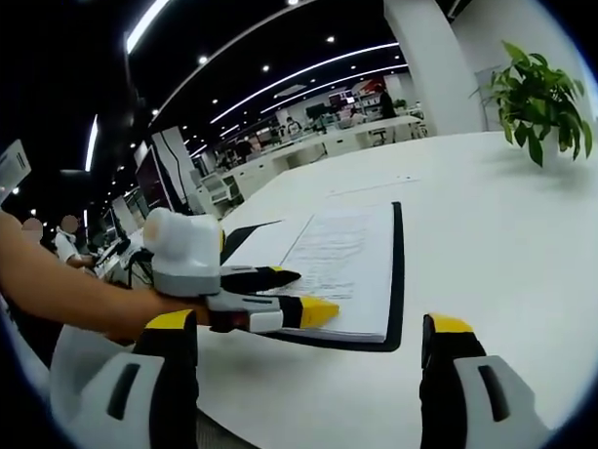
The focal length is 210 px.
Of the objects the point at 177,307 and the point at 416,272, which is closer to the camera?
the point at 177,307

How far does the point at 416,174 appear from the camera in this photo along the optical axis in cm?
49.7

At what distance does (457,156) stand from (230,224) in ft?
2.72

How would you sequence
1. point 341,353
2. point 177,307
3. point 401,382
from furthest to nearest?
point 341,353
point 177,307
point 401,382

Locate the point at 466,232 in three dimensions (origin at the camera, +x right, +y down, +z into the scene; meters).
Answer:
(0.255, 0.011, 0.237)

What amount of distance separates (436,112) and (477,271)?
8.713ft

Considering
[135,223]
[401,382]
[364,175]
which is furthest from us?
[135,223]

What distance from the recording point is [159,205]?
61.4 cm

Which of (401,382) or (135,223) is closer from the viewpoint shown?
(401,382)

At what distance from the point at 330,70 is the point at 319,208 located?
6818 millimetres

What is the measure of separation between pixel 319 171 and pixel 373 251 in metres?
0.69

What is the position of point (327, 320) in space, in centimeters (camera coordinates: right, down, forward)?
(3.0, 10.4, 20.5)

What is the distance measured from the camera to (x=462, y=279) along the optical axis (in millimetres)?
181

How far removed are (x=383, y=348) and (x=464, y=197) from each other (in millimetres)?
340

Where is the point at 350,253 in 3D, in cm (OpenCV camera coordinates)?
(7.8, 4.3, 30.3)

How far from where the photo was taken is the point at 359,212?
0.41 metres

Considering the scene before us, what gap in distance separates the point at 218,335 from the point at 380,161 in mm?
752

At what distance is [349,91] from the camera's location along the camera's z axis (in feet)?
14.02

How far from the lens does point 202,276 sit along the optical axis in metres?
0.15

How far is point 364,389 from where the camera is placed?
5.21 inches

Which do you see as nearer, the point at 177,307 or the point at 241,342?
the point at 177,307

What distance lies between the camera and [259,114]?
18.859 feet

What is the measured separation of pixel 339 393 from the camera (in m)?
0.14
